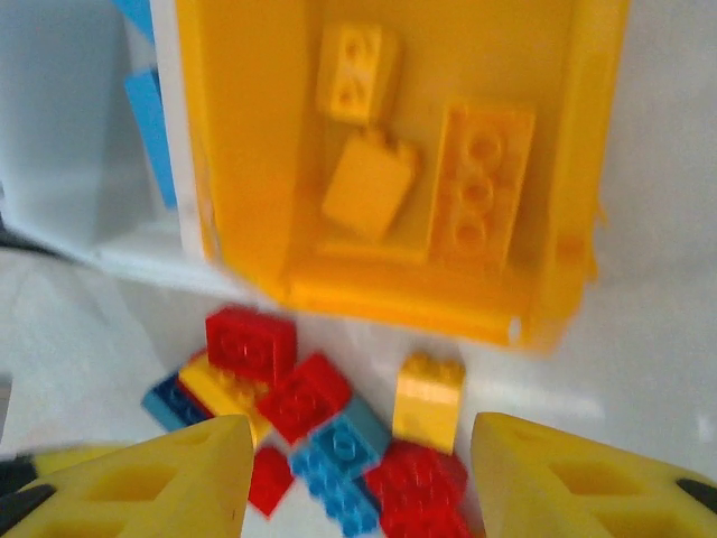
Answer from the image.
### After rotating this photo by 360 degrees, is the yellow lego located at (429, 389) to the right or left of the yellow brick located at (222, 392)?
Right

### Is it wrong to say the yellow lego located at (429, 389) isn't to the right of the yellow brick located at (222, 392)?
Yes

